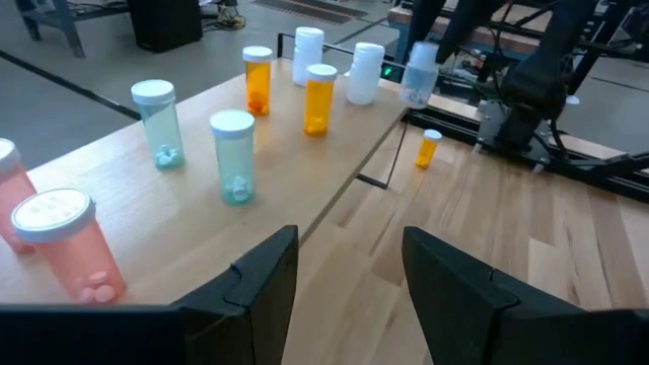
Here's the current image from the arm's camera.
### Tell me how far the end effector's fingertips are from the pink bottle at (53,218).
Approximately 0.117 meters.

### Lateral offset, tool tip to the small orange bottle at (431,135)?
0.154 meters right.

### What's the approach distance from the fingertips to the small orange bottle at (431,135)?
That'd be 0.418 meters.

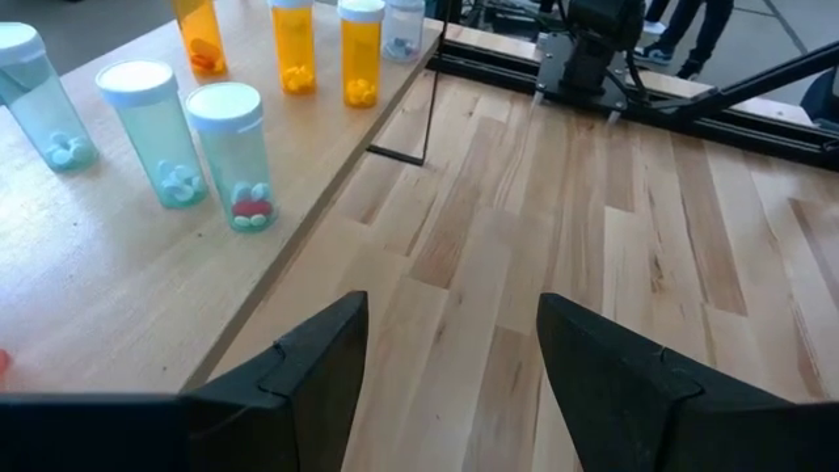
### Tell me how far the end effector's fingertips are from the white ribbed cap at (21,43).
Approximately 0.208 meters.

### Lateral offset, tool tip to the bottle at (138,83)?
0.118 meters left.

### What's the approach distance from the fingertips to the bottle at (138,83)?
That'd be 0.073 meters.

